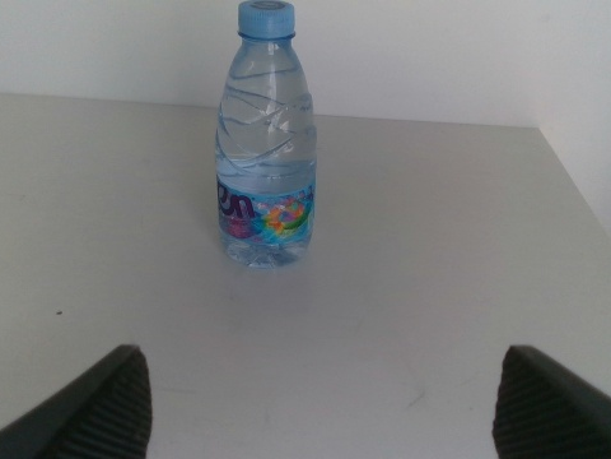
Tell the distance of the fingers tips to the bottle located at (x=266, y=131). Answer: About 9.4 in straight-line.
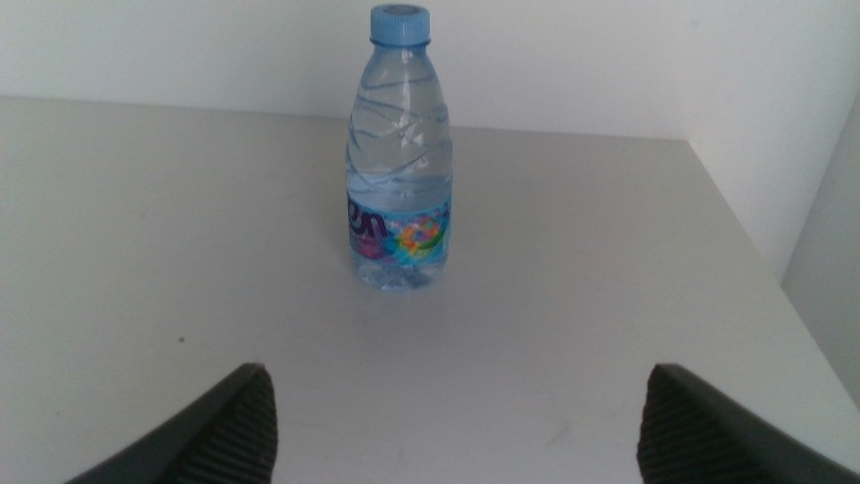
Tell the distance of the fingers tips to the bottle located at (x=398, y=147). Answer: About 9.3 in straight-line.
